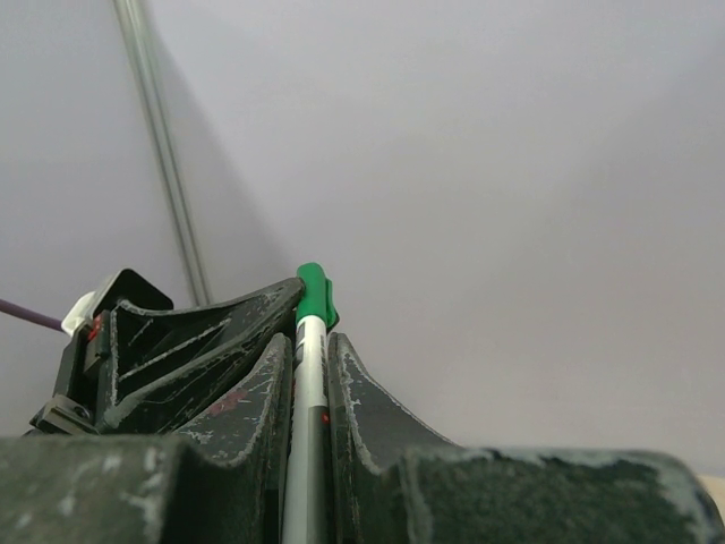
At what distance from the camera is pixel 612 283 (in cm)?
68.8

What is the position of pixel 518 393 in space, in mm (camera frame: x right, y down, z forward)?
(241, 189, 778)

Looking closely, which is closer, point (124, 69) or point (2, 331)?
point (2, 331)

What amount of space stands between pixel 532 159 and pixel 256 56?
0.473 metres

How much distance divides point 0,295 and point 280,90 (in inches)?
20.36

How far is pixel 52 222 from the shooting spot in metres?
0.696

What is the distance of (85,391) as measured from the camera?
19.7 centimetres

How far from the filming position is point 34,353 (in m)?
0.659

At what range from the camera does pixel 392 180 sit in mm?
771

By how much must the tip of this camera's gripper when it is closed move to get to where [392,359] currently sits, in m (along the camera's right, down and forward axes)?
(0.065, 0.130, 0.704)

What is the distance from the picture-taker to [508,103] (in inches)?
26.70

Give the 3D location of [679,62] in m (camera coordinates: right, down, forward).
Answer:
(0.368, -0.244, 0.595)

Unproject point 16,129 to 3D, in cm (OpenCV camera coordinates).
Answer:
(-49.1, -20.2, 65.5)

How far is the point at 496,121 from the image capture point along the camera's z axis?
690 millimetres

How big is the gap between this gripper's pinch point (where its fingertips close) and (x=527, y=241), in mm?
624

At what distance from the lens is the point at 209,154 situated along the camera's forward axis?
89.2cm

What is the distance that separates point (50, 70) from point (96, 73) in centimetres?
8.8

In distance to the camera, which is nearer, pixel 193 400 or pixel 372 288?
pixel 193 400

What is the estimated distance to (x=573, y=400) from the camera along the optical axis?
74.7cm

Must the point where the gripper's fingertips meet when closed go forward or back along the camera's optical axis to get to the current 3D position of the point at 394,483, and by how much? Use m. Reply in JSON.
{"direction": "back", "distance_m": 0.114}

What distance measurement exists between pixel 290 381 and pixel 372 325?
753 mm

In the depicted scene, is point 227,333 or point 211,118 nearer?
point 227,333

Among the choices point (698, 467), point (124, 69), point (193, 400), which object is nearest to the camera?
point (193, 400)

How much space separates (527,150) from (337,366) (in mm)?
645

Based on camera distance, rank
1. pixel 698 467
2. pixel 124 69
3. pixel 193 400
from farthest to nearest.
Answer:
1. pixel 124 69
2. pixel 698 467
3. pixel 193 400

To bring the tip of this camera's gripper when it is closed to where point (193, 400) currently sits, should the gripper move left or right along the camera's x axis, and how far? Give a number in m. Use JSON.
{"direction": "left", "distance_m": 0.048}

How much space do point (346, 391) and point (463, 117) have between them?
0.671 metres
